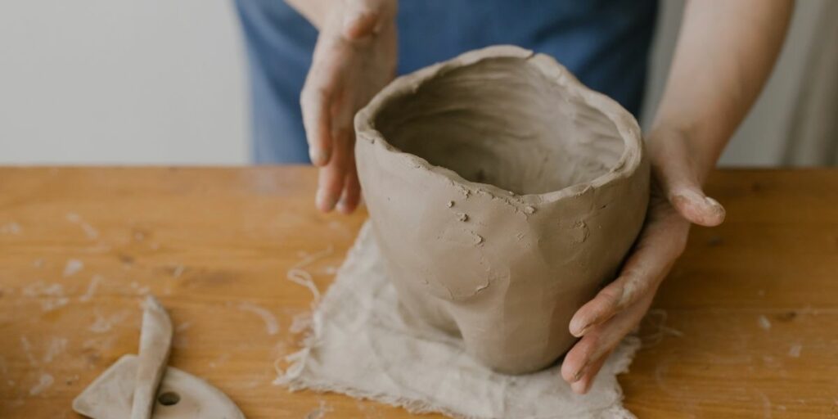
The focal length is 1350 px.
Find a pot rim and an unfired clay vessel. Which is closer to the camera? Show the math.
Pot rim: at (553, 75), depth ≈ 95.2 cm
Unfired clay vessel: at (501, 197), depth ≈ 83.3 cm
Comparison: 83.3 < 95.2
Closer to the camera: unfired clay vessel
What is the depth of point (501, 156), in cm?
102.7
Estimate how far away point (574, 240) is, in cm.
85.4
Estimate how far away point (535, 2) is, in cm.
119.6
